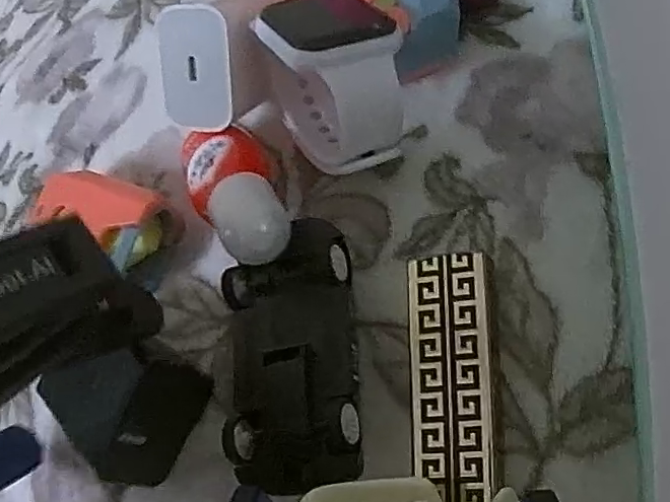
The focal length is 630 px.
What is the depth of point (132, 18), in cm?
26.3
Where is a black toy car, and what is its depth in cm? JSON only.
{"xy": [291, 375], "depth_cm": 15.9}
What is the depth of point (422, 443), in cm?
15.1
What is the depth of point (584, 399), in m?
0.149
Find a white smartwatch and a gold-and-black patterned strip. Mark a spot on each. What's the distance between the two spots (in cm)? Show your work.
White smartwatch: at (337, 71), depth ≈ 15.1 cm
Gold-and-black patterned strip: at (454, 375), depth ≈ 15.2 cm
Difference in the image plane ≈ 8.3 cm
Depth difference = 15.2 − 15.1 = 0.1 cm
Total distance = √(difference in the image plane² + depth difference²) = √(8.3² + 0.1²) = 8.3 cm
